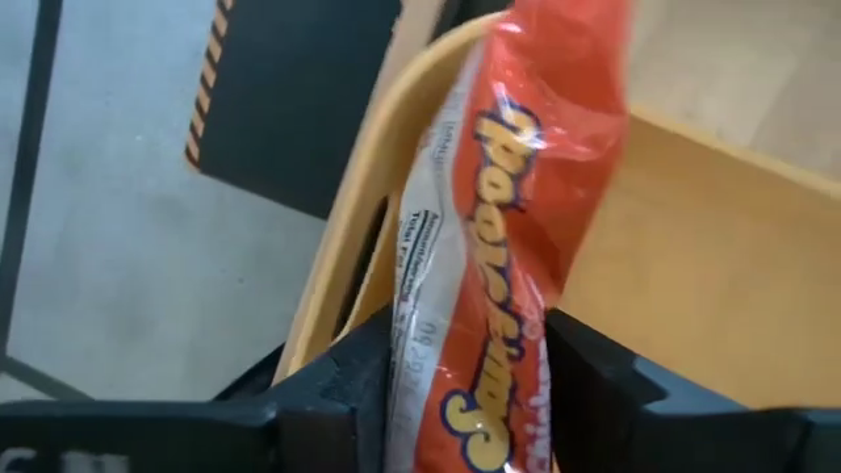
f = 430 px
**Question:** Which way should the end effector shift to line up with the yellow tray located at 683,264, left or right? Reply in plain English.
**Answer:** Measured against the claw, the yellow tray located at 683,264 lies right.

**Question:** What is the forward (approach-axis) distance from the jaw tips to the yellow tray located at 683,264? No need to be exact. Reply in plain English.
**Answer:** Projected onto the approach axis, the distance from the fingertips to the yellow tray located at 683,264 comes to 5 centimetres.

